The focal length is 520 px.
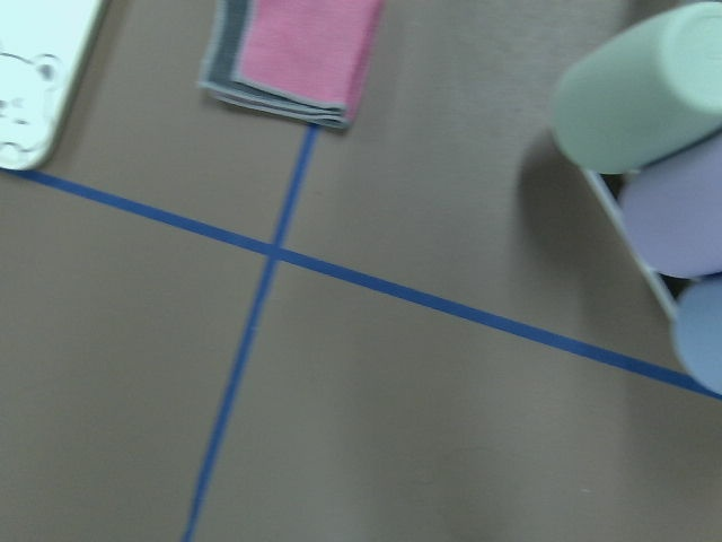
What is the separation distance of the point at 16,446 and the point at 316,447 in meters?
0.270

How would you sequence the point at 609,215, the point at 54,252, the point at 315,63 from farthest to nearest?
the point at 54,252 > the point at 315,63 > the point at 609,215

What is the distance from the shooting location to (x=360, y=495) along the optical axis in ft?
1.325

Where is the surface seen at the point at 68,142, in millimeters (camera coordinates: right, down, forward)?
(-264, -114, 468)

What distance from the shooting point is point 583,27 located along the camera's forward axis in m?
0.403

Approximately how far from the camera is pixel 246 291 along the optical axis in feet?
1.412

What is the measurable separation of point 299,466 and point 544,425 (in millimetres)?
191

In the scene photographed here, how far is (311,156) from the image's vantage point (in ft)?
1.414

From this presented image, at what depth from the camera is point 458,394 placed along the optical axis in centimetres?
39.9

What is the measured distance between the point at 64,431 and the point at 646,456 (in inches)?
18.40

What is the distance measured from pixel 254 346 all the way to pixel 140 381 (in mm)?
105

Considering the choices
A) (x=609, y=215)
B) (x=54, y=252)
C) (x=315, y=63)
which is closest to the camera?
(x=609, y=215)

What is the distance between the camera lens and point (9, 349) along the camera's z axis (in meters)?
0.461

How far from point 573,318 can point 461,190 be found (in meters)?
0.129

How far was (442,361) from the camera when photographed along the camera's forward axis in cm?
40.2

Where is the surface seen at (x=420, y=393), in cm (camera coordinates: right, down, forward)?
(4.6, 9.6, 40.3)

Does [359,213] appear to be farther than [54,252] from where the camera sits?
No

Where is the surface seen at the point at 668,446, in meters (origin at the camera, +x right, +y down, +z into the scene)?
(0.222, 0.128, 0.374)

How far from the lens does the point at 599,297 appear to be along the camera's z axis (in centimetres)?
38.9

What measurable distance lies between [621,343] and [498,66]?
233mm

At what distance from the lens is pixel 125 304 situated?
0.447 meters

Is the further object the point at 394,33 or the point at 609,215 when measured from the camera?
the point at 394,33
